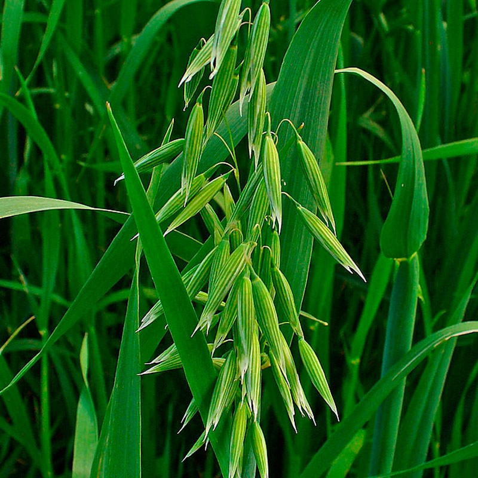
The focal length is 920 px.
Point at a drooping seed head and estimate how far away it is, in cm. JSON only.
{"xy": [272, 177], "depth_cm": 19.3}
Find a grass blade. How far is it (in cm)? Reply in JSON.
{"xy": [407, 186], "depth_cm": 22.5}
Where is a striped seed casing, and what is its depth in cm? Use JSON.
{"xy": [193, 146], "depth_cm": 20.2}
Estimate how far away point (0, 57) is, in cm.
32.3
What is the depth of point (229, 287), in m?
0.20
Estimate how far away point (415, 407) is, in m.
0.27
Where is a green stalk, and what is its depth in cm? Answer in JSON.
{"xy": [391, 357], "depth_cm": 25.8}
